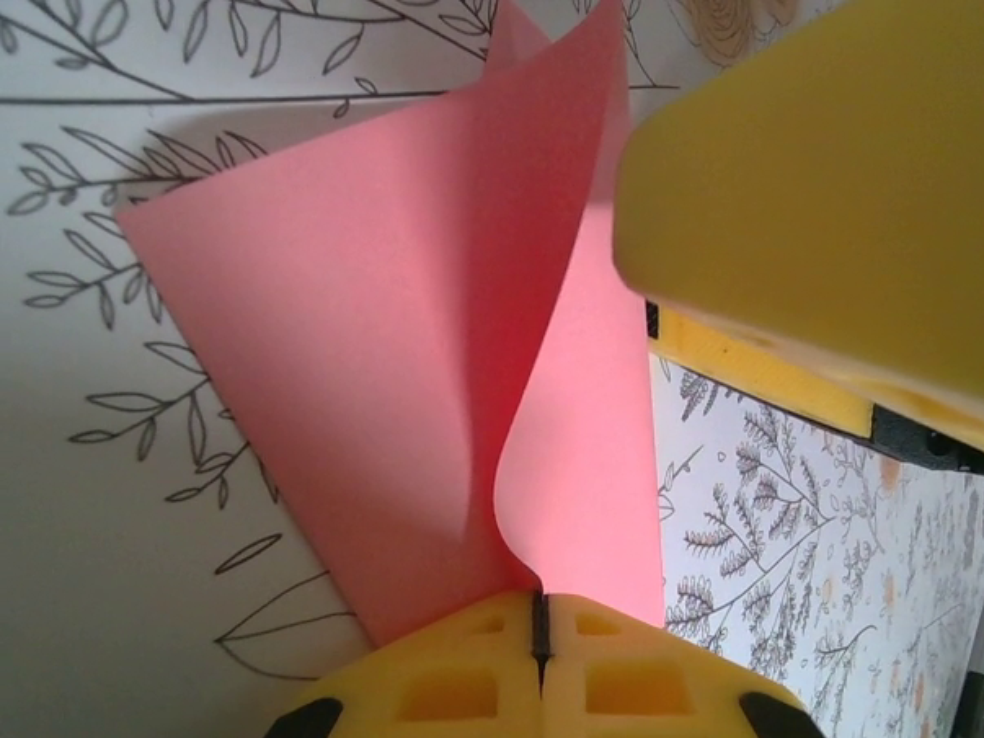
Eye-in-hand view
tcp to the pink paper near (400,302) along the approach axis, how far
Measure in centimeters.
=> Approx. 0.8 cm.
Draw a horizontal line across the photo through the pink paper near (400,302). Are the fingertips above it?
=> No.
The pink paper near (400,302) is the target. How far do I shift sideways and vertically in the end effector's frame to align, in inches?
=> Shift 0.7 in to the left and 1.8 in up.
